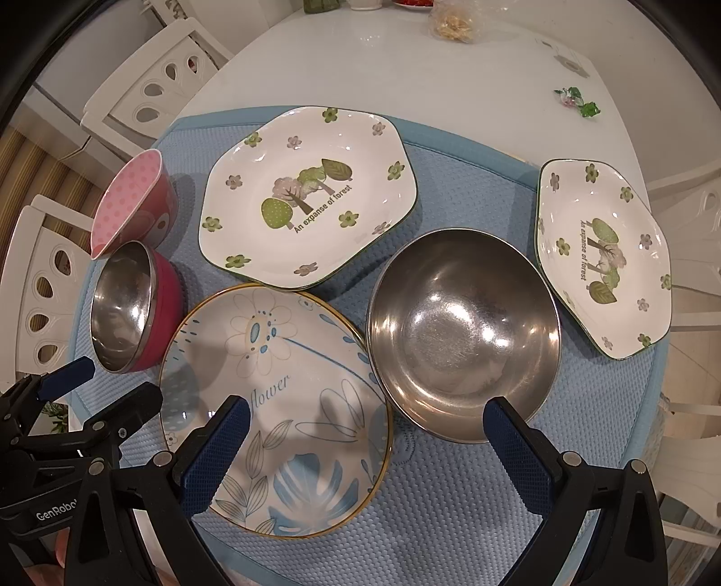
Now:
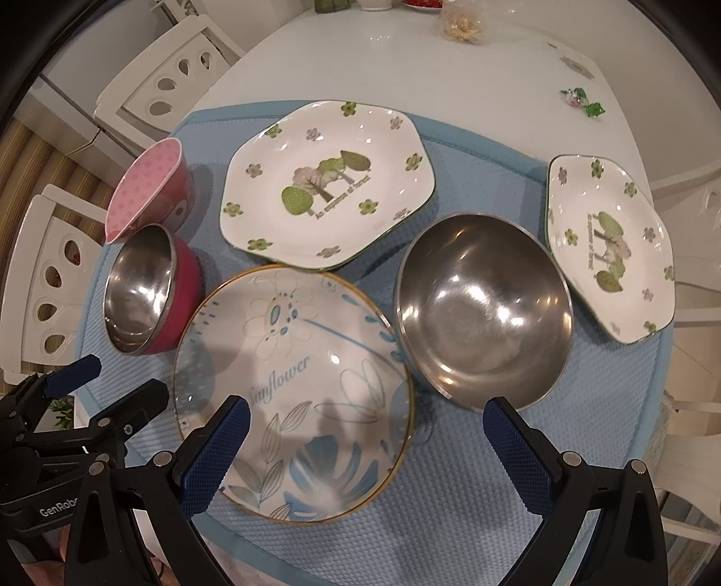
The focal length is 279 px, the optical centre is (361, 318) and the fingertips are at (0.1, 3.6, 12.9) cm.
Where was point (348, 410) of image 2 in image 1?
[328, 429]
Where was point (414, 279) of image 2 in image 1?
[392, 298]
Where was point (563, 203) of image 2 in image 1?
[554, 211]
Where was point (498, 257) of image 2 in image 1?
[482, 274]
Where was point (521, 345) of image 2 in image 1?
[504, 368]
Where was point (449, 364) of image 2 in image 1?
[428, 388]
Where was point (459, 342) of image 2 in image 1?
[440, 364]
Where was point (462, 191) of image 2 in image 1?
[447, 200]
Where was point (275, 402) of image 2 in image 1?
[257, 420]
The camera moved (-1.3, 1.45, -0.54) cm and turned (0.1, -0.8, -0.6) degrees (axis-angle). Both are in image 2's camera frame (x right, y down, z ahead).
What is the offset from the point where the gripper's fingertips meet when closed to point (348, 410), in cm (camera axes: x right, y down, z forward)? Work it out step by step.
In image 1: (328, 429)
Lens distortion: too large to triangulate
Depth by eye ~ 20.6 cm
Right of the camera ~ -1.0 cm
Down from the camera ~ 7.1 cm
From the fingertips = (right, down, depth) - fingertips = (-1.0, 7.1, 20.6) - (0.1, 3.6, 12.9) = (-1.1, 3.5, 7.7) cm
Between the fingers? no
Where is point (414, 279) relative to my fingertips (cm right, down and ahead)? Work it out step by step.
In image 1: (392, 298)
Lens distortion: small
With the camera's turn undone = (392, 298) rotated by (-0.1, 0.8, 0.6) degrees = (396, 299)
Parallax in y = 299 - 279 = 20 px
Pixels from centre = 299 - 318 = -19 px
Depth = (focal length * move down - pixels from centre * move ahead) / parallax = (279 * 1.45 - (-19) * (-0.54)) / 20 = (404.55 - 10.26) / 20 = 394.29 / 20 = 19.7 cm
Right of the camera = (x - centre x) * depth / focal length = (414 - 361) * 19.7 / 279 = 3.7 cm
Down from the camera = (y - centre y) * depth / focal length = (279 - 318) * 19.7 / 279 = -2.8 cm
From the fingertips = (right, down, depth) - fingertips = (3.7, -2.8, 19.7) - (0.1, 3.6, 12.9) = (3.6, -6.4, 6.8) cm
Between the fingers? no
